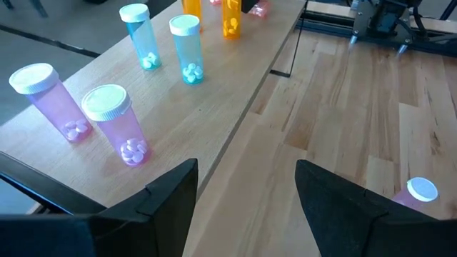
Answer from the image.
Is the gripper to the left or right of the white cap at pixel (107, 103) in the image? Right.
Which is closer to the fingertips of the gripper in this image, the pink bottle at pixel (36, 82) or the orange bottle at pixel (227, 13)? The pink bottle.
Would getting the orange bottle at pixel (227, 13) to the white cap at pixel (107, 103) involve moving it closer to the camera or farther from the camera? Closer.
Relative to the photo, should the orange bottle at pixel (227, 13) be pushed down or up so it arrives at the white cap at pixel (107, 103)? Down.
